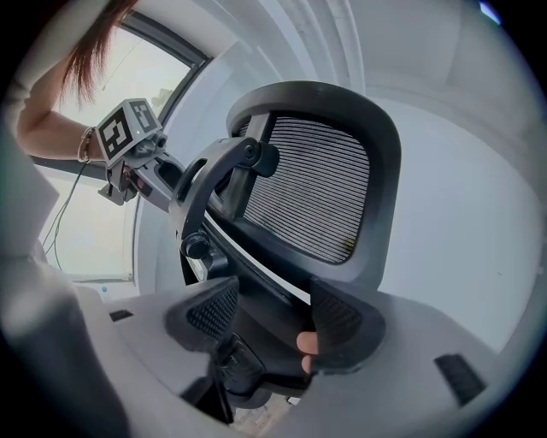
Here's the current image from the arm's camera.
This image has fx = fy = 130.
Is the spot at pixel (317, 175) more in the foreground than the spot at pixel (289, 304)?
A: Yes B: No
B: No
Would you say the spot at pixel (279, 211) lies more than 20 centimetres from where the camera is?
A: Yes B: No
B: No
How far does the camera sit from the spot at pixel (232, 156)?
A: 10.2 centimetres B: 5.0 centimetres
A: 10.2 centimetres
Say the depth of the spot at pixel (244, 237).
A: 20.8 centimetres B: 11.6 centimetres
B: 11.6 centimetres
So how far away from us is the spot at pixel (336, 189) in this picture?
A: 3.1 centimetres B: 5.9 centimetres C: 1.7 centimetres D: 11.0 centimetres
D: 11.0 centimetres
For this image, determine the depth of the spot at pixel (265, 245).
A: 11.0 centimetres B: 5.5 centimetres
A: 11.0 centimetres
Tell me the distance between the spot at pixel (336, 189) and the spot at pixel (317, 175).
A: 0.6 centimetres B: 1.1 centimetres C: 2.1 centimetres
C: 2.1 centimetres
